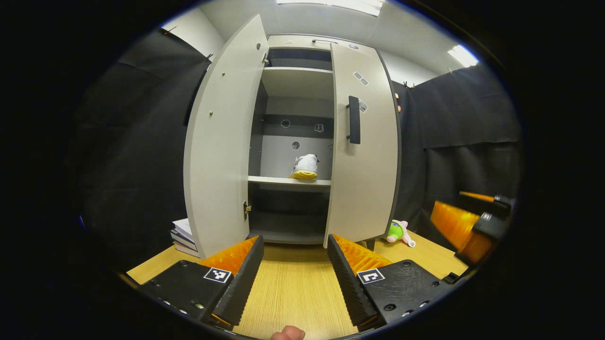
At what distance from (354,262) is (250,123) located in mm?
537

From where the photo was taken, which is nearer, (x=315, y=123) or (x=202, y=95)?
(x=202, y=95)

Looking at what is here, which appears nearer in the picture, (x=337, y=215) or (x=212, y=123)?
(x=212, y=123)

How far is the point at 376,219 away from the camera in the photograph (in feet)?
1.39

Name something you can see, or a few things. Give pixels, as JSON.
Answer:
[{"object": "wooden worktop", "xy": [293, 288]}]

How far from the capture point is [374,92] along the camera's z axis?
391 millimetres

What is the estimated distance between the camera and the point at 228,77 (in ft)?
0.84

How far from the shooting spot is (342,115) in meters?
0.37

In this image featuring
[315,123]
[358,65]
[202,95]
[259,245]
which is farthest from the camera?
[315,123]

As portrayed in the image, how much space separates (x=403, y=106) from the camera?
1022mm

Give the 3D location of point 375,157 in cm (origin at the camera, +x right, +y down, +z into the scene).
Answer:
(21.3, -4.8, 40.1)

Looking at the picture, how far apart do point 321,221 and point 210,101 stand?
0.69m

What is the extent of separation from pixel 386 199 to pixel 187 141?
1.777ft

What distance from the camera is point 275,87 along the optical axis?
625mm

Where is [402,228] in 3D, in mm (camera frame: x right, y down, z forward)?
(454, 292, 527)

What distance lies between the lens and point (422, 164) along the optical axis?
1.05 m

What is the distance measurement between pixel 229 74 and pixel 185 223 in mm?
653

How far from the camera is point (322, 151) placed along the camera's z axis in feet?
2.54
